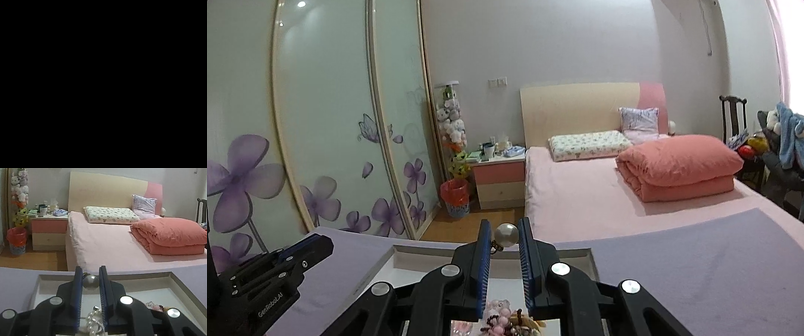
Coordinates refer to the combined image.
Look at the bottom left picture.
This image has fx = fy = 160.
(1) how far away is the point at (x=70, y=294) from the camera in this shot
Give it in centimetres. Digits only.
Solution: 8.9
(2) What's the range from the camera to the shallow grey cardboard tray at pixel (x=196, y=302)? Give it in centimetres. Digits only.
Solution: 28.2
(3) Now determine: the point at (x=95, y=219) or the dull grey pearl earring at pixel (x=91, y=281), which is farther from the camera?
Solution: point at (x=95, y=219)
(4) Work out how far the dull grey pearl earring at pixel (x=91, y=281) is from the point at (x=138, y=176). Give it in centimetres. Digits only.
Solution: 239.1
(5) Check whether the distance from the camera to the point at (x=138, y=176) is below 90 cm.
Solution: no
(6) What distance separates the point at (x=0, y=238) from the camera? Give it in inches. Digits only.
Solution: 65.6
